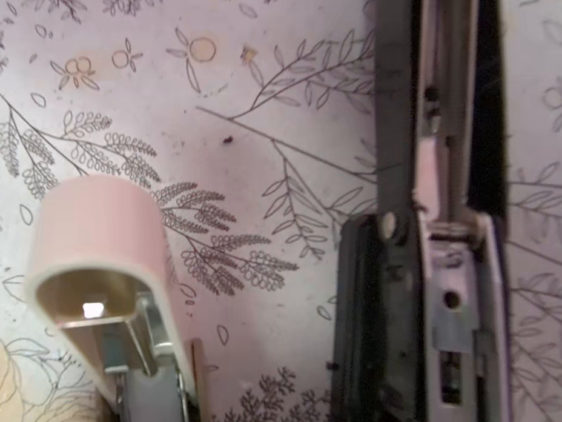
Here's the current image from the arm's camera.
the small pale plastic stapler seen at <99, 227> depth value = 5.3 cm.
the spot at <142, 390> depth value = 9.4 cm.
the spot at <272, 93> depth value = 13.6 cm.
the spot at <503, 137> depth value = 11.4 cm.
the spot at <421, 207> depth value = 10.9 cm.
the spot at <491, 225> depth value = 10.9 cm.
